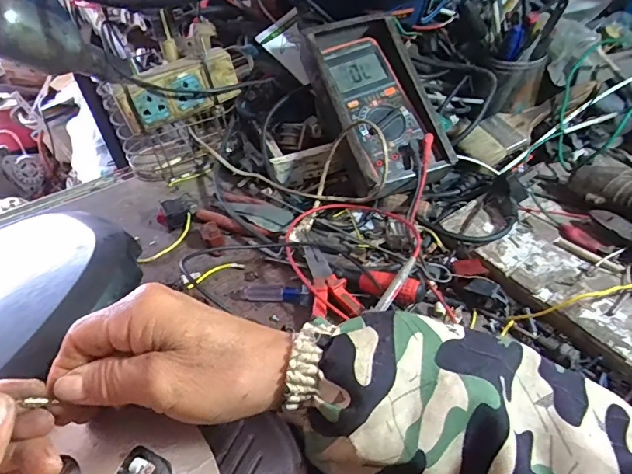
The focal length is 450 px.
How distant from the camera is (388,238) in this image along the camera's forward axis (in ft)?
1.573

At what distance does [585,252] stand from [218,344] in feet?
1.220

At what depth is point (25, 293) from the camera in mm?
332

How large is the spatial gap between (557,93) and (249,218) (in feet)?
1.633

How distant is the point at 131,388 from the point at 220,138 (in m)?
0.441

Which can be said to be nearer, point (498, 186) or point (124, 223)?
point (498, 186)

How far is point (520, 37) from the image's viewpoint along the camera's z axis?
609mm

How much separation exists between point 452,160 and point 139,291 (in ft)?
1.201

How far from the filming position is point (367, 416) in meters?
0.220

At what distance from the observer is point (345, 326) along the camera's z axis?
259 millimetres

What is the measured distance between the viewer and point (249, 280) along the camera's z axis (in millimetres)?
464

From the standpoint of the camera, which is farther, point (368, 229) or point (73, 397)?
point (368, 229)

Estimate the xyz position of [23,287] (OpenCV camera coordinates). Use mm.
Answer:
(-223, 39, 340)

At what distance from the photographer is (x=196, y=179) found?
0.594 meters

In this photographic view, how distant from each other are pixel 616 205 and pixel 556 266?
3.89 inches

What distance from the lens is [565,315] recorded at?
15.21 inches

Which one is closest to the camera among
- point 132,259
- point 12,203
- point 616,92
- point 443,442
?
point 443,442

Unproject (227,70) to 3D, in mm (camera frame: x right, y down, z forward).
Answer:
(-103, -194, 521)

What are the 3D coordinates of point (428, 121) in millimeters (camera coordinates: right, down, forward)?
(128, -131, 509)

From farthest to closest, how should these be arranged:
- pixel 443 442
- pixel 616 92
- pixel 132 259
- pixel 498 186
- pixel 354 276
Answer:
pixel 616 92 > pixel 498 186 > pixel 354 276 > pixel 132 259 > pixel 443 442

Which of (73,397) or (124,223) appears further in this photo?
(124,223)

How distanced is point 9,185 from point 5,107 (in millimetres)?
440

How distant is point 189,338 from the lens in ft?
0.751
